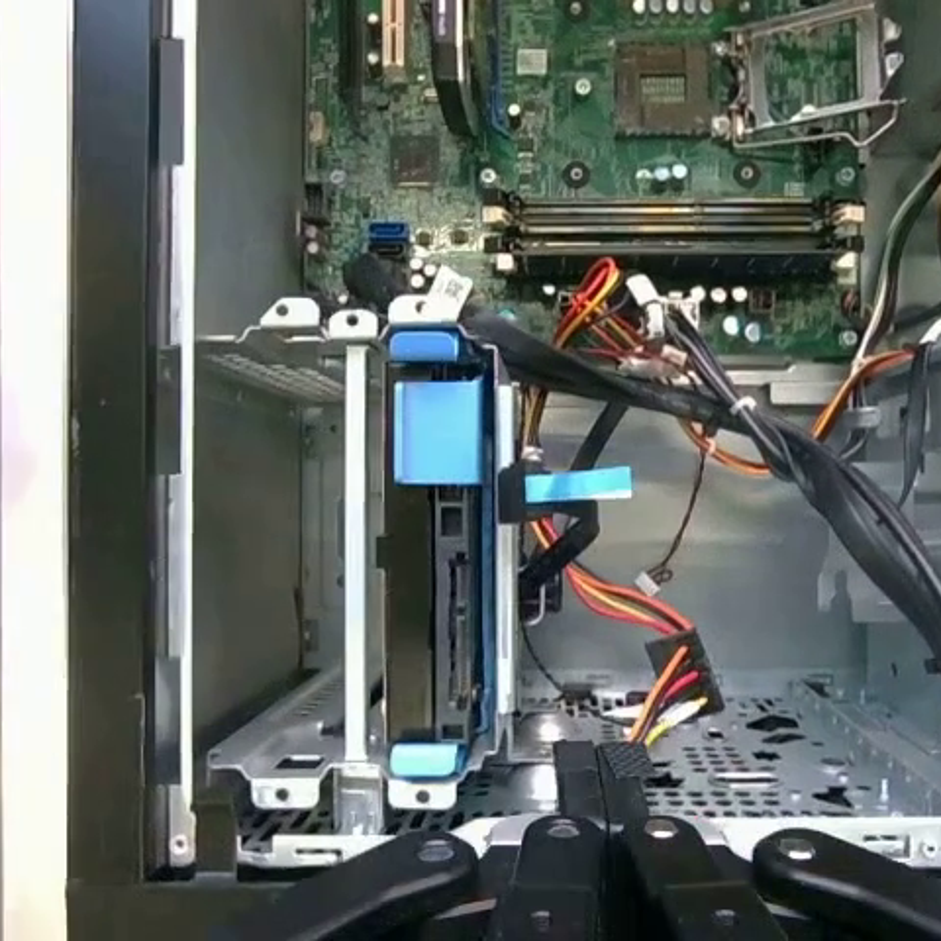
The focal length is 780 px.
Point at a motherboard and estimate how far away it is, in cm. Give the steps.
Pixel: (510, 142)
Endpoints: (306, 179), (857, 179)
Apparent size = 857 - 306 = 551 px
Real size: about 24.3 cm
Depth = focal length * real size / apparent size = 780 * 24.3 / 551 = 34.4 cm
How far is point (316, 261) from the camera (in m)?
0.342
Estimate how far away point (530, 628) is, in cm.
35.6
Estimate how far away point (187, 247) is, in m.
0.191
